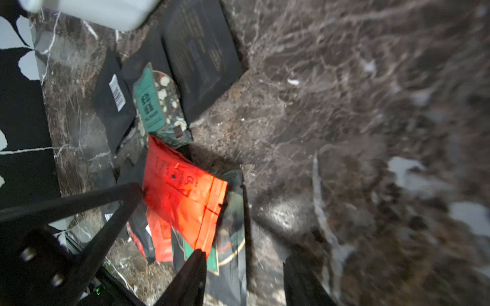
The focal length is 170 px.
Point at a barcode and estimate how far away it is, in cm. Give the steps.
Position in the image: (118, 94)
Edges: (112, 77), (122, 108)
Apparent size = √((122 − 112)² + (108 − 77)²) = 33 px
Real size ≈ 3.4 cm
Depth = focal length × real size / apparent size = 170 × 3.4 / 33 = 17.5 cm
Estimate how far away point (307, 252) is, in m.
0.09
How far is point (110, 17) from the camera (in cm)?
12.7
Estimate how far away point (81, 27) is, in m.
0.23
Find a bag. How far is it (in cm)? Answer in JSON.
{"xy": [184, 193], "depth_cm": 12.0}
